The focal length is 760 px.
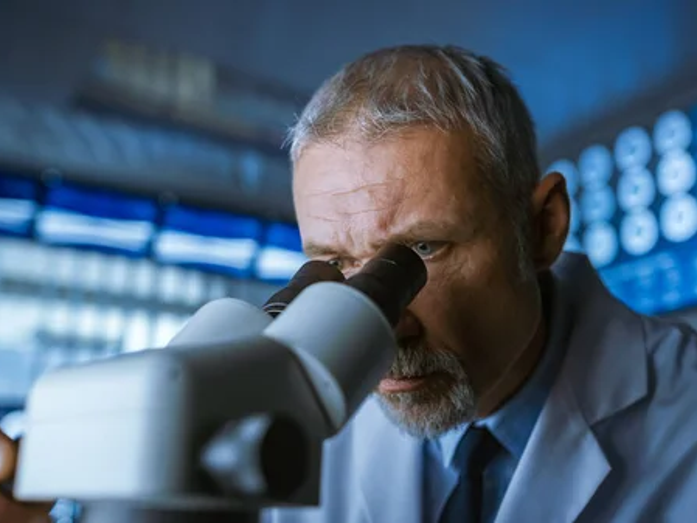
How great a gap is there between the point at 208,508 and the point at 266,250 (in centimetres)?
391

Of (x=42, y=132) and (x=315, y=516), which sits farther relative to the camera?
(x=42, y=132)

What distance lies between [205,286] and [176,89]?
1192 millimetres

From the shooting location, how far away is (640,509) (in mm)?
1088

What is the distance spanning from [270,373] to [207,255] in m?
3.75

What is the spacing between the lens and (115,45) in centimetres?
306

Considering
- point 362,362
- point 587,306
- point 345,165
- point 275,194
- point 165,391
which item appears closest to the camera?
point 165,391

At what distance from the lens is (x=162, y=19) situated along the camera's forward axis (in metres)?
2.86

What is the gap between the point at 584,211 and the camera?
12.2 feet

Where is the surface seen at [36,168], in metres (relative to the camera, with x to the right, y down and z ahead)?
(-1.55, -0.46, 3.86)

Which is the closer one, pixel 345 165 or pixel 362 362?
pixel 362 362

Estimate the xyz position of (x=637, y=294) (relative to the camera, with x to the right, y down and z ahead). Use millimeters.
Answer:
(1318, 149, 3424)

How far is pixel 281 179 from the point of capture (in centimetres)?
430

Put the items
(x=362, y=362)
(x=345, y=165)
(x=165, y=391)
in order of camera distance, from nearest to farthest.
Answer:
(x=165, y=391), (x=362, y=362), (x=345, y=165)

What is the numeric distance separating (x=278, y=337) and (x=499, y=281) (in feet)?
2.04

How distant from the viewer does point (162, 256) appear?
4.02 m

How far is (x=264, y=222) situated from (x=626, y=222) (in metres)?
1.95

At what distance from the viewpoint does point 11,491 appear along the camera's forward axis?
1.59ft

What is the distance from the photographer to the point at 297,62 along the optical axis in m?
3.18

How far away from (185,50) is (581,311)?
223cm

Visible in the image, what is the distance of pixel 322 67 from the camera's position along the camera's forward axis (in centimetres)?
322

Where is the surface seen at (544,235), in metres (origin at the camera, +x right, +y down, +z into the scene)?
(0.32, -0.04, 1.23)

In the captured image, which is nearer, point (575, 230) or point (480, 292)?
point (480, 292)
